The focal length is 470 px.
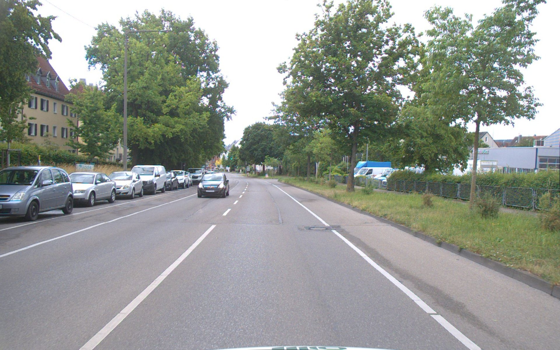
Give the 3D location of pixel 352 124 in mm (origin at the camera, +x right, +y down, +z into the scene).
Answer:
(4419, -2959, 30551)

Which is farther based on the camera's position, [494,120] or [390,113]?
[390,113]

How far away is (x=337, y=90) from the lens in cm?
2916

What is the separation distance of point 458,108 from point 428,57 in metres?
1.73

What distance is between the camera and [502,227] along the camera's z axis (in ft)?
35.2

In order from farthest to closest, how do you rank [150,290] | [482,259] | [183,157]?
[183,157] → [482,259] → [150,290]

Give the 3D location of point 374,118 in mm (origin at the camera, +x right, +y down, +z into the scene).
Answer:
(5440, -3057, 28343)

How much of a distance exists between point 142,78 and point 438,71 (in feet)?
133

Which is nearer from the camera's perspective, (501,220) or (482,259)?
(482,259)

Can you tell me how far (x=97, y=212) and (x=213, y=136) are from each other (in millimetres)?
55450

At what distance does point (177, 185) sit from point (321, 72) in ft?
53.9

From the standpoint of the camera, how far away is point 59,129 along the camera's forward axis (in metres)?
61.2

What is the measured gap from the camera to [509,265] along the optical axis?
7620 mm

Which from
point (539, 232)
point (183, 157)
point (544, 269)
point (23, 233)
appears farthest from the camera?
point (183, 157)

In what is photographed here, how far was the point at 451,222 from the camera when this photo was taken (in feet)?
39.7

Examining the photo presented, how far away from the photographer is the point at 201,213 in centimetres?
1735

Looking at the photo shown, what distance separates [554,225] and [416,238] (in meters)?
3.00

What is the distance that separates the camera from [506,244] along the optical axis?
8.98 metres

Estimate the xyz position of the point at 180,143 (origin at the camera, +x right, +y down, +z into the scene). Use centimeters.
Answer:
(-1267, -334, 5715)

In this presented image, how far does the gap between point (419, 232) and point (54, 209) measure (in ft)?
38.2

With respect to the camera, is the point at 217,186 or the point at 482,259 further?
the point at 217,186

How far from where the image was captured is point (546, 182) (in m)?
18.6

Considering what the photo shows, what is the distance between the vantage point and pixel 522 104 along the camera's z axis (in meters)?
13.2
